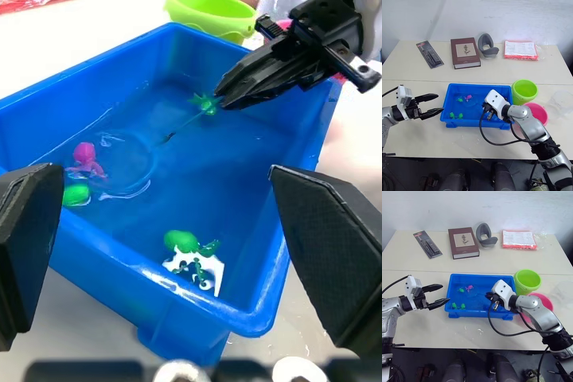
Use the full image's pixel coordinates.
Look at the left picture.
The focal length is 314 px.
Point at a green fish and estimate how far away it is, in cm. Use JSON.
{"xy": [76, 195], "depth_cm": 21.3}
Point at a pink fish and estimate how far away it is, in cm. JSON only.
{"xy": [85, 155], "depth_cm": 24.2}
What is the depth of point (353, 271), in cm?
6.2
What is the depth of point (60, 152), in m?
0.247
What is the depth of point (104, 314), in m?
0.182
